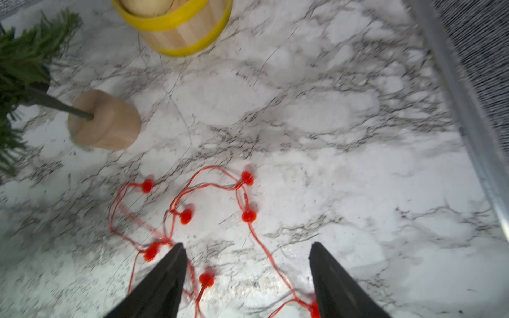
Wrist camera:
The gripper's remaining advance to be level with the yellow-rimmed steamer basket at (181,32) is 9 in.
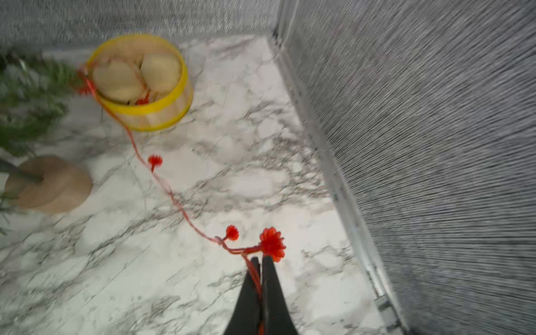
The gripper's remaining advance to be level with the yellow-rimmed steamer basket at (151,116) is 10 in.
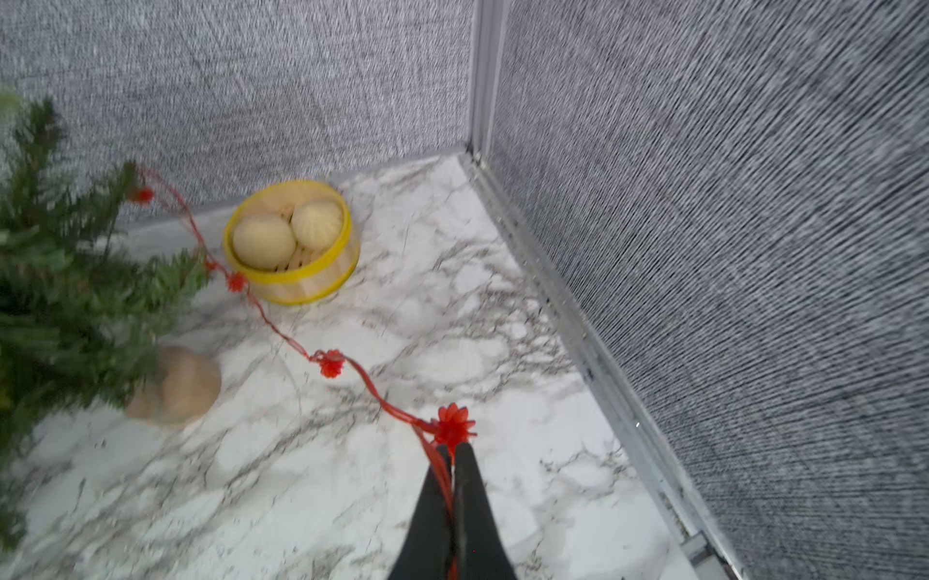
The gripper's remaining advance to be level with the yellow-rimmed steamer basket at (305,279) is 12 in.
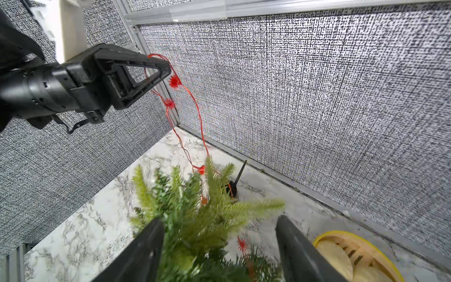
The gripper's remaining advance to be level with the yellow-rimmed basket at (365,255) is 5 in.
